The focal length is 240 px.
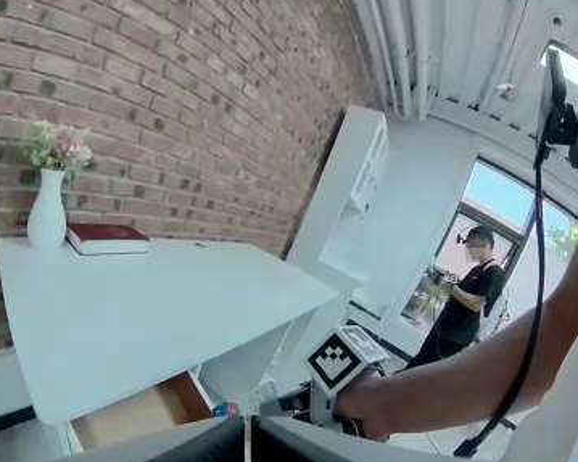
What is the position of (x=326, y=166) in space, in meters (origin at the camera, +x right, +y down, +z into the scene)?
(0.291, -0.507, 1.982)

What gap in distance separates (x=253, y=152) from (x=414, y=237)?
2293mm

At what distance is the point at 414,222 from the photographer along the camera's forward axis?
284.6 centimetres

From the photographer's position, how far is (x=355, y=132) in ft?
6.274

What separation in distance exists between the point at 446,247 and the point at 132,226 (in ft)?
11.484

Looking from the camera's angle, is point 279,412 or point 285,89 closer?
point 279,412

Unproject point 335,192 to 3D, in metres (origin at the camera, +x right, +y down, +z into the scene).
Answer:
(0.357, -0.300, 1.937)

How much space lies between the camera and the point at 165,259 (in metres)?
0.741

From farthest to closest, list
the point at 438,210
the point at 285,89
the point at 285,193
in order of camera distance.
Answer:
1. the point at 438,210
2. the point at 285,193
3. the point at 285,89

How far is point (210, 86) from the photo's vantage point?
923 mm

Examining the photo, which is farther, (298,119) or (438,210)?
(438,210)

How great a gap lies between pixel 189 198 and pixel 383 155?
1.974m

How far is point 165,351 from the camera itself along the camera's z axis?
0.344m

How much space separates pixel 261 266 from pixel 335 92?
1460mm

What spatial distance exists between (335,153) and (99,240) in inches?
69.27

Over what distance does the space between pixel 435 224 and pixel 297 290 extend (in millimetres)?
2466

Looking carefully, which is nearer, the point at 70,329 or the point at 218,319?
the point at 70,329

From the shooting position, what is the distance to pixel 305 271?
1973 mm

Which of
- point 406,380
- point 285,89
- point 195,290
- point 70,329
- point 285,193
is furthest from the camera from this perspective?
point 285,193

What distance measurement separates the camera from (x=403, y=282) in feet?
9.198

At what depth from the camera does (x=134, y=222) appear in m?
0.824

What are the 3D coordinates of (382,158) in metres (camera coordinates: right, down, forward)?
(0.882, -0.706, 2.362)

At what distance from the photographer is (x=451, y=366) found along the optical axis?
9.04 inches
